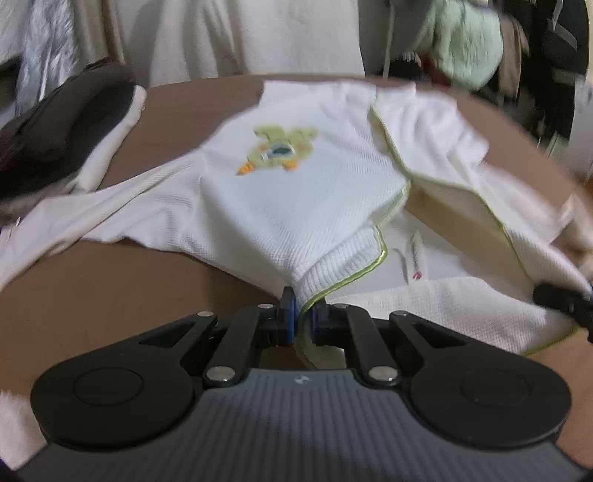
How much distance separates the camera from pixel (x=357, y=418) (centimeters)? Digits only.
5

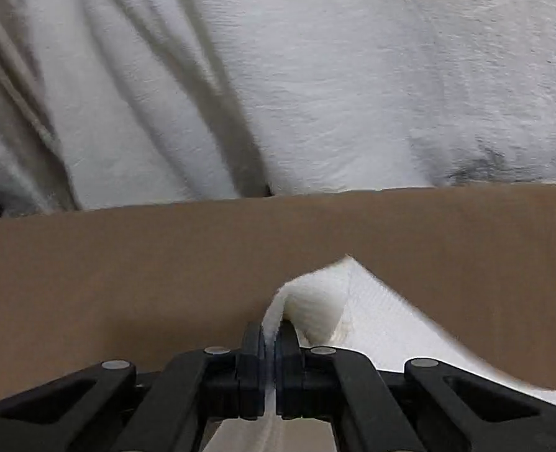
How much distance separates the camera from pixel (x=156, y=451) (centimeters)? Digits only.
6

